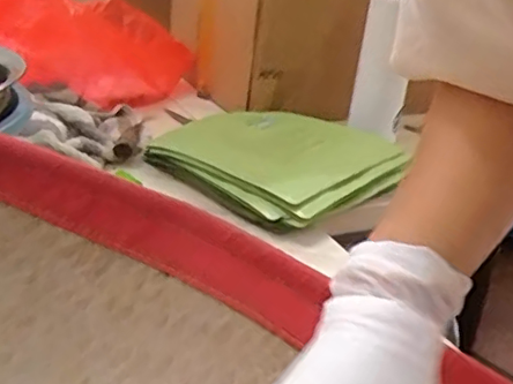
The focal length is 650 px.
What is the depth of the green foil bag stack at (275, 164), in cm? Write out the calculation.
Endpoints: (150, 142), (389, 192)
Physical span: about 29.7 cm
Span in the image = sqrt((389 - 150)^2 + (192 - 142)^2) = 244 px
Distance = focal length * physical span / span in the image = 650 * 29.7 / 244 = 79.1 cm
